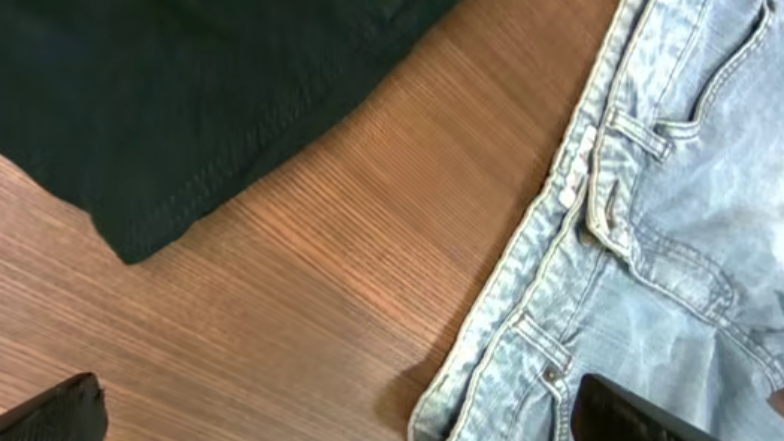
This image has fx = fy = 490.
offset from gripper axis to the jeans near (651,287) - Right by 199 mm, down by 100 mm.
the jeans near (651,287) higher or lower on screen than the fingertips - Higher.
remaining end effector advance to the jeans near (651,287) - 192 mm.
